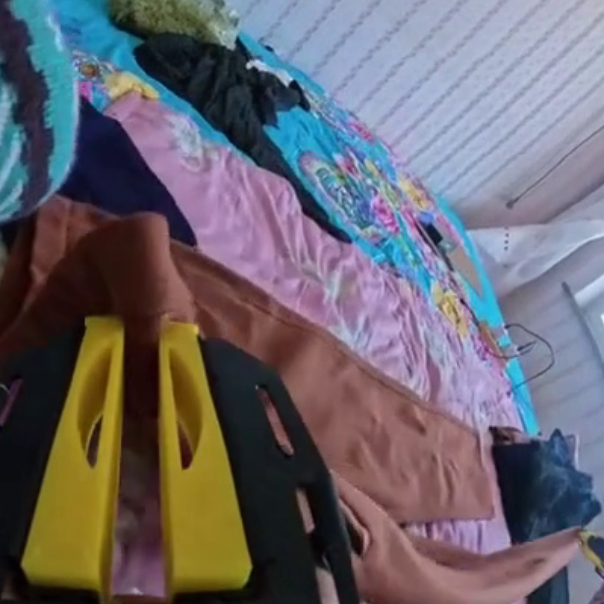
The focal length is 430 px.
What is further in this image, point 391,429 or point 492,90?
point 492,90

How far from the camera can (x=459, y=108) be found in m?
1.962

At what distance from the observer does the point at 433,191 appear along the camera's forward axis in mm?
2286

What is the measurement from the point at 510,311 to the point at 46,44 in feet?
8.785

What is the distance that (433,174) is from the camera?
222.2 cm

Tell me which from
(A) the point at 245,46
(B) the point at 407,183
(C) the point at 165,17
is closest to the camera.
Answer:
(C) the point at 165,17

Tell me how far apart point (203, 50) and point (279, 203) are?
498 mm

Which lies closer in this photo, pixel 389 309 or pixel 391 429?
pixel 391 429

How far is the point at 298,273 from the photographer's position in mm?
729

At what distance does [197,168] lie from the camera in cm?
70.6

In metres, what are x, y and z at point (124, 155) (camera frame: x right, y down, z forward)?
(-0.240, -0.214, 0.549)

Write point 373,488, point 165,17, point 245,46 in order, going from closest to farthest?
point 373,488 → point 165,17 → point 245,46

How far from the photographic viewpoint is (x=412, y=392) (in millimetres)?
850

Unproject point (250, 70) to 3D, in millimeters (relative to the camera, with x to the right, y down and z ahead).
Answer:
(-110, -671, 1147)

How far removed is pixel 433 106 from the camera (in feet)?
6.418

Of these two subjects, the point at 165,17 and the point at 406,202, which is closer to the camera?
the point at 165,17

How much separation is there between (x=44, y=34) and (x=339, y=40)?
1.879 metres

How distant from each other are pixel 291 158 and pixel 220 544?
43.28 inches

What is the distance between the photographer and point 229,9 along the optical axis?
3.746ft

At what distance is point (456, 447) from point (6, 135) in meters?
0.961

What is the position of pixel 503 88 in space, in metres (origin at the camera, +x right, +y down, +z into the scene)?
(1.033, -0.984, 1.879)

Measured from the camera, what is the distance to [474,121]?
6.588 feet

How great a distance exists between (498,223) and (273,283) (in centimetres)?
217.4
